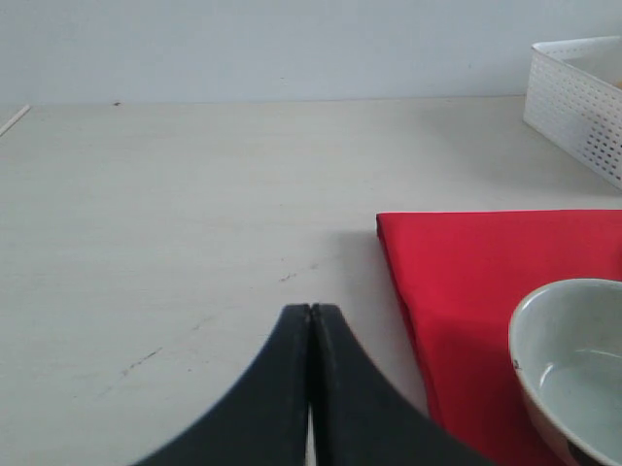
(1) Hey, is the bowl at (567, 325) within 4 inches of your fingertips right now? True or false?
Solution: false
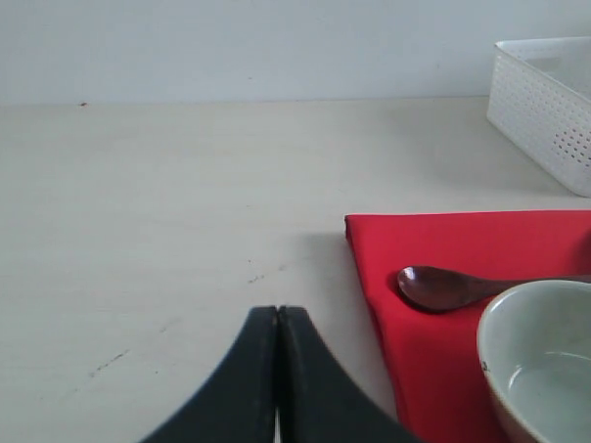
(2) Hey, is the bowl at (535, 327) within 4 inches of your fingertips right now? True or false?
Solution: false
